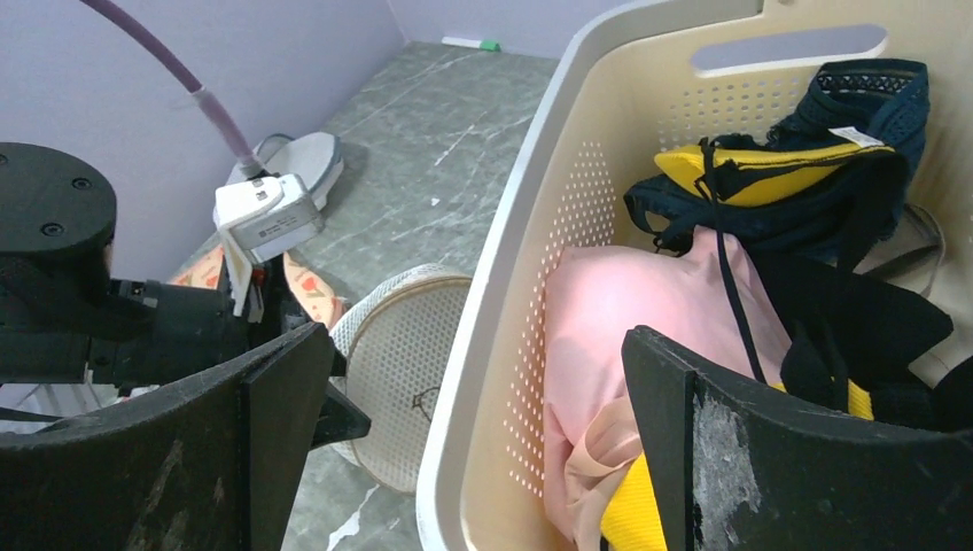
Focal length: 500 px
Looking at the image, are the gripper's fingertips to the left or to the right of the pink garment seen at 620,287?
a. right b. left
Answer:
b
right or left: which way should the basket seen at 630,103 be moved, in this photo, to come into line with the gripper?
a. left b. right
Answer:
a
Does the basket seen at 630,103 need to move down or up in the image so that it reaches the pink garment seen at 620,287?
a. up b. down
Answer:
b
